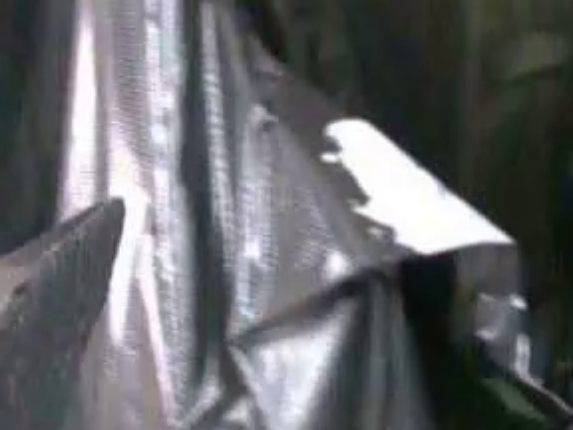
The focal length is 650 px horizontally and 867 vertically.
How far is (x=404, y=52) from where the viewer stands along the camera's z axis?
0.21 metres

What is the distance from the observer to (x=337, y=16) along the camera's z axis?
207mm

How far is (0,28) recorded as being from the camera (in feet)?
0.61

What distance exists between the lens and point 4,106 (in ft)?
0.63
